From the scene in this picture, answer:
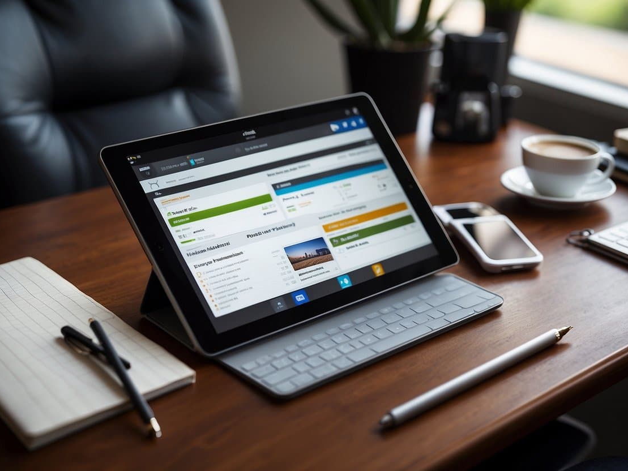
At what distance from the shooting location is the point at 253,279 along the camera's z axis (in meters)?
0.75

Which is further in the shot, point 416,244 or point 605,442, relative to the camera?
point 605,442

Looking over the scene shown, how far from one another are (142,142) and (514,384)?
0.48m

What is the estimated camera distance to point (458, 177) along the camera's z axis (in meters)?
1.25

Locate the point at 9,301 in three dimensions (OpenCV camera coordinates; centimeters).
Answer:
(-37, 8, 78)

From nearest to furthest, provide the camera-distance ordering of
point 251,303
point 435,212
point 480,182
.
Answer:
point 251,303
point 435,212
point 480,182

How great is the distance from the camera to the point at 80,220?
106 centimetres

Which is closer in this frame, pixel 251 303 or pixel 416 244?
pixel 251 303

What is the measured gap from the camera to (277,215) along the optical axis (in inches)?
31.4

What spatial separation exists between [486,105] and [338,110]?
62cm

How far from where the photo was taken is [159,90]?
149 centimetres

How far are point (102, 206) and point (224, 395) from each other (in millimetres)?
572

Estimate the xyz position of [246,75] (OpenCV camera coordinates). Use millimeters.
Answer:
(-223, -525, 2155)

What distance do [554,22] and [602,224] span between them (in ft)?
5.21

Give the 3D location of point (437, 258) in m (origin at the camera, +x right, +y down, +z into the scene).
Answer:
(0.16, 0.03, 0.88)

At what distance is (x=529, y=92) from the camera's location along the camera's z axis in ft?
6.19

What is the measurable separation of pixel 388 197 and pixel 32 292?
47cm

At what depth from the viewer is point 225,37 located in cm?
152

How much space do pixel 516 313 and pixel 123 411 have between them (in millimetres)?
474

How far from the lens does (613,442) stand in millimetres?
1579

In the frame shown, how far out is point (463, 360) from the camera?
28.2 inches

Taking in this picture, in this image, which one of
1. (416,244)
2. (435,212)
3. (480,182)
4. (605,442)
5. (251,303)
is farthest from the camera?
(605,442)
